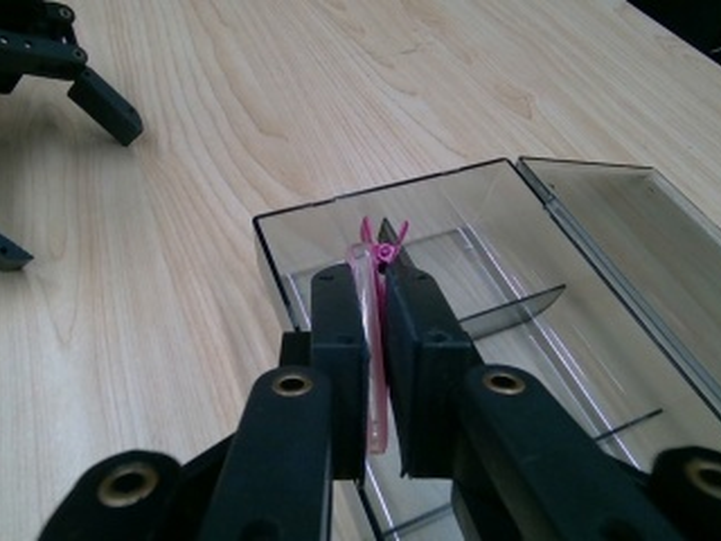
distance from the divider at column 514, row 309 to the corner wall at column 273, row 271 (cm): 10.6
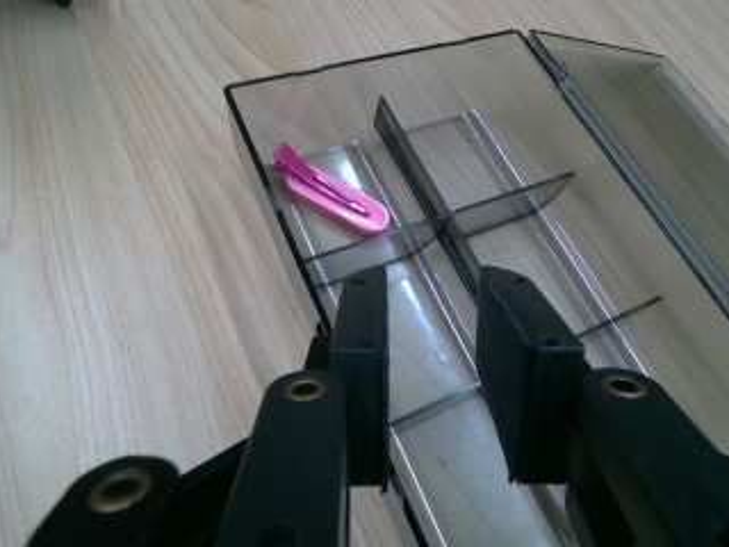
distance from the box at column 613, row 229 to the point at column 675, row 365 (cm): 6.0
